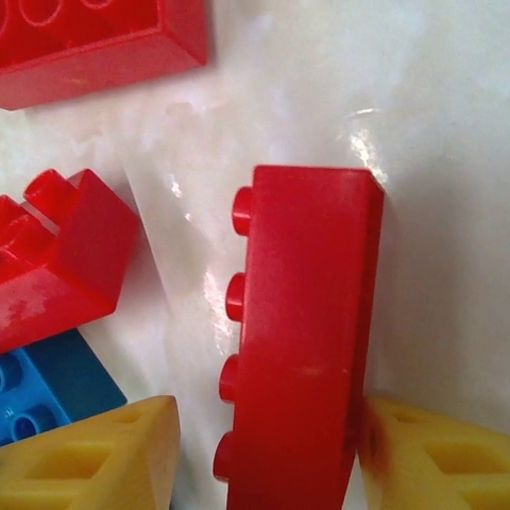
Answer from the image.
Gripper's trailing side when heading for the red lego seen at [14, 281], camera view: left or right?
right
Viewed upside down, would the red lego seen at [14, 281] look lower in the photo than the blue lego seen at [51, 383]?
yes
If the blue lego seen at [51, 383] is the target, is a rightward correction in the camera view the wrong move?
yes
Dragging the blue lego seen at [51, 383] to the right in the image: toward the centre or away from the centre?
toward the centre
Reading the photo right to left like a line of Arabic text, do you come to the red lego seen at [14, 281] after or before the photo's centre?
after
